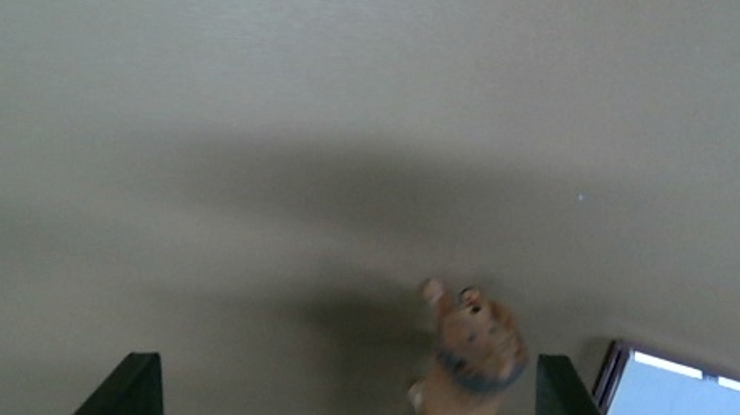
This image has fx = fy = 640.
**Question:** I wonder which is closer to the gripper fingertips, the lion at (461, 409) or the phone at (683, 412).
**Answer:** My pick is the lion.

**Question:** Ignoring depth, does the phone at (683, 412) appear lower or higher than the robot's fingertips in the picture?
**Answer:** In the picture, the phone at (683, 412) appears lower than the robot's fingertips.

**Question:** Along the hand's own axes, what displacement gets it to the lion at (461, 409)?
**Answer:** It's 0.038 m to the right, 0.053 m down and 0.077 m forward in the gripper's frame.

